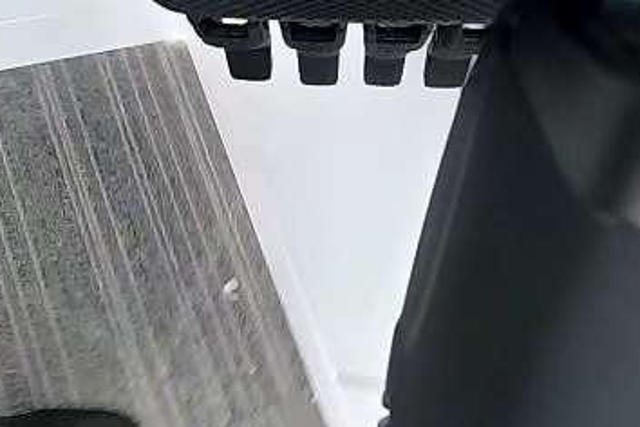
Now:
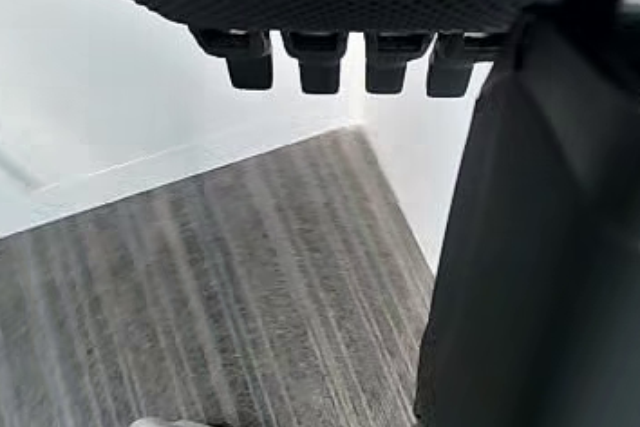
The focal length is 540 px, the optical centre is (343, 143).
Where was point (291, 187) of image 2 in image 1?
[90, 100]
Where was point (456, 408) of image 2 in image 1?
on the gripper
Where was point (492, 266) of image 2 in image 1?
on the gripper
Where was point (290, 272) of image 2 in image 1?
[77, 193]
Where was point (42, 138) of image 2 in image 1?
out of view
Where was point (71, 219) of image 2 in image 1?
out of view
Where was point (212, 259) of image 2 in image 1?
out of view
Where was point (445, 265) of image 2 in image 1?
on the gripper
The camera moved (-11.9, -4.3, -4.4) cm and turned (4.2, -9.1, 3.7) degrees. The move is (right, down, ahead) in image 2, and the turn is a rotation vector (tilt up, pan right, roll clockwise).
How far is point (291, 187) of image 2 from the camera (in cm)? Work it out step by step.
In image 1: (90, 100)
Lens distortion: small
Corrected for the turn = (90, 100) rotated by (-4.2, 9.1, -3.7) degrees = (188, 154)
Disparity in x = 188 - 291 = -103 px
Pixels from centre = 188 - 343 = -155 px
Depth = (focal length * move right - pixels from centre * move ahead) / disparity = (540 * (-11.9) - (-155) * (-4.4)) / (-103) = (-6426 - 682) / (-103) = -7108 / (-103) = 69.0 cm
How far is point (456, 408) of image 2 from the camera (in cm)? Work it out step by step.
In image 1: it moves with the camera, so can't triangulate
Depth by eye ≈ 6.8 cm
